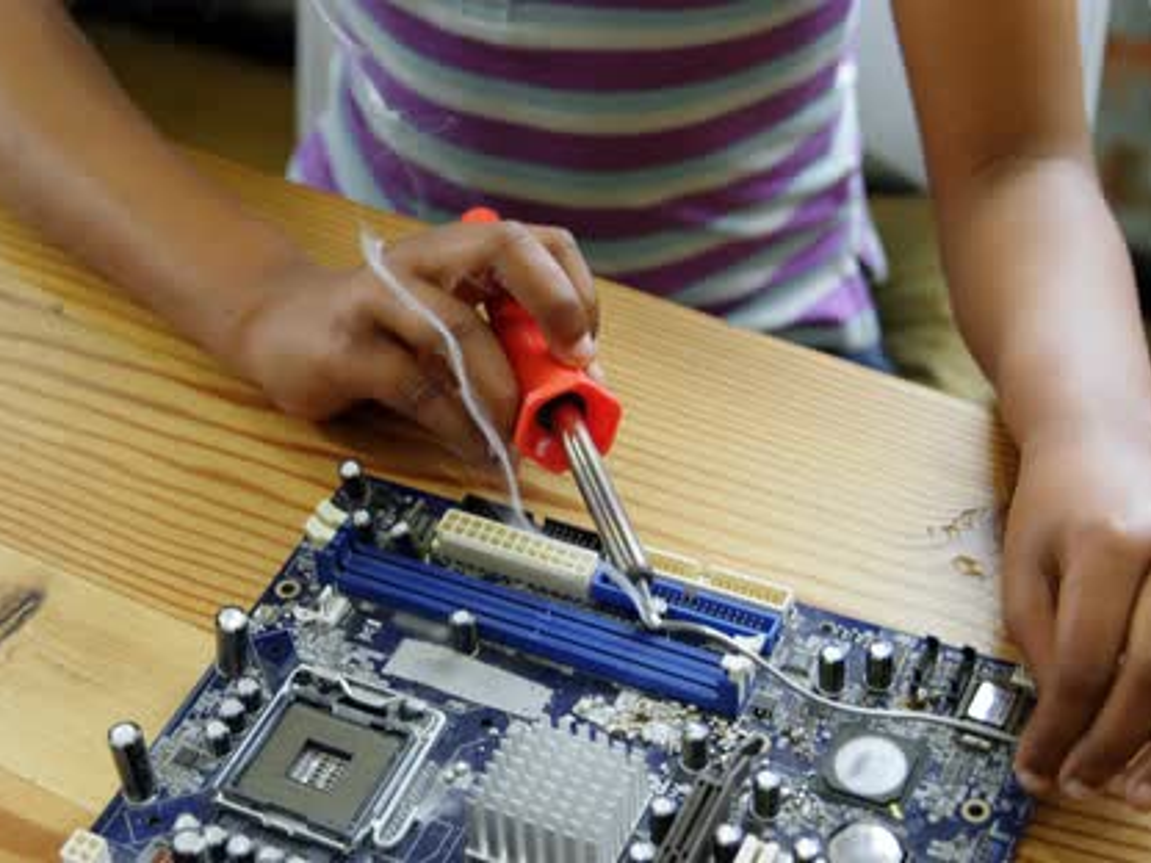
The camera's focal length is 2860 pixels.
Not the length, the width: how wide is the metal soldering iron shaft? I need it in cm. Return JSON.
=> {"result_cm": 1}
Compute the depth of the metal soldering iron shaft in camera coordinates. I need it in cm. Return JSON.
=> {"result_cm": 88}
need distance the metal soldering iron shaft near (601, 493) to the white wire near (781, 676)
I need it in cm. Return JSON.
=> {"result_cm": 8}
